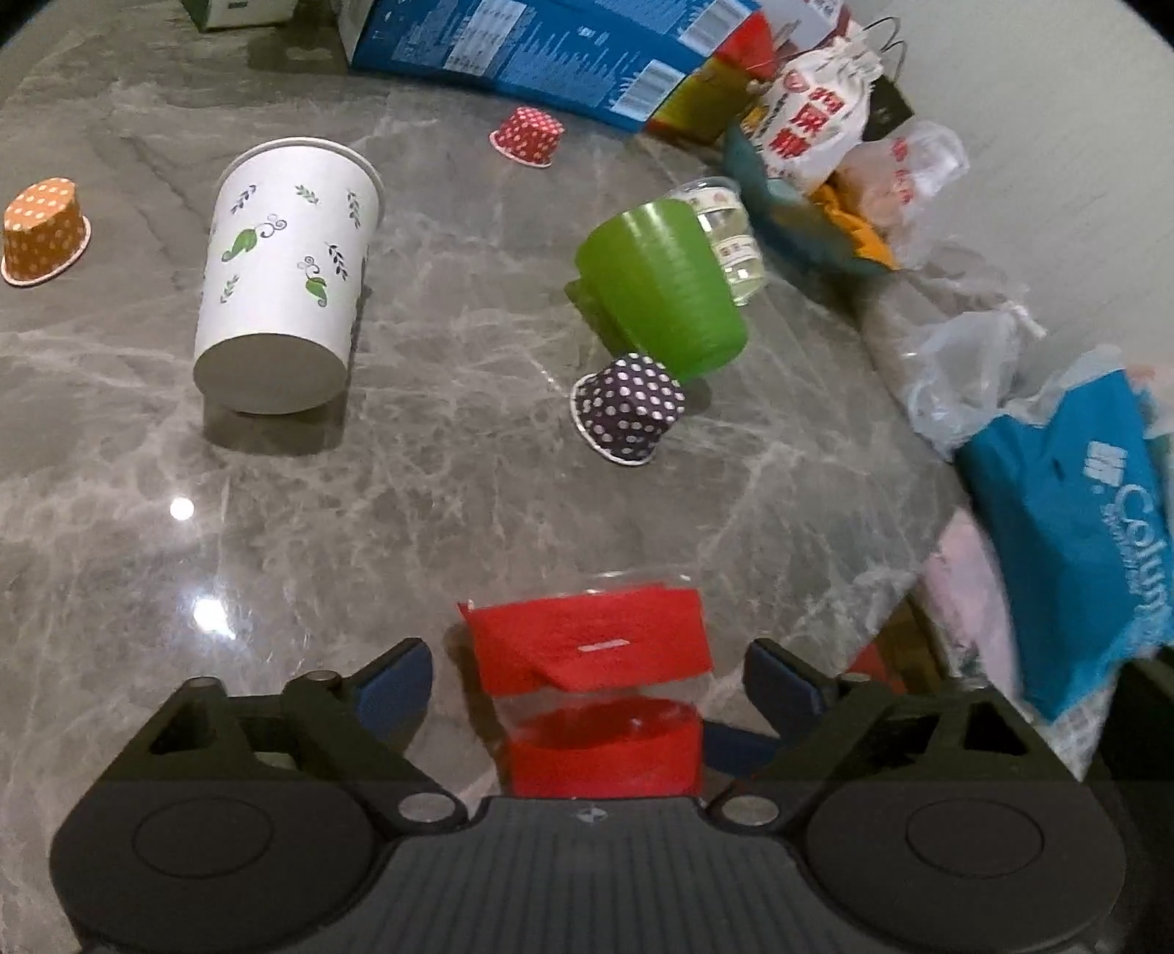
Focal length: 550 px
If the image were rotated 90 degrees clockwise, would the white leaf-print paper cup at x=282, y=275 be below or above the green cup at x=664, y=290?
a) below
b) above
Answer: b
Which one, the white leaf-print paper cup at x=282, y=275 or the purple dotted cup at x=628, y=410, is not the leftmost of the two?
a) the purple dotted cup
b) the white leaf-print paper cup
Answer: a
After exchanging the positions of the green cup at x=664, y=290 and the white leaf-print paper cup at x=282, y=275, would the camera see the white leaf-print paper cup at x=282, y=275 as the nearer of the two?
a) yes
b) no
Answer: b
Is it correct to say that the white leaf-print paper cup at x=282, y=275 sits farther from the camera than the purple dotted cup at x=628, y=410?
a) no
b) yes
Answer: a
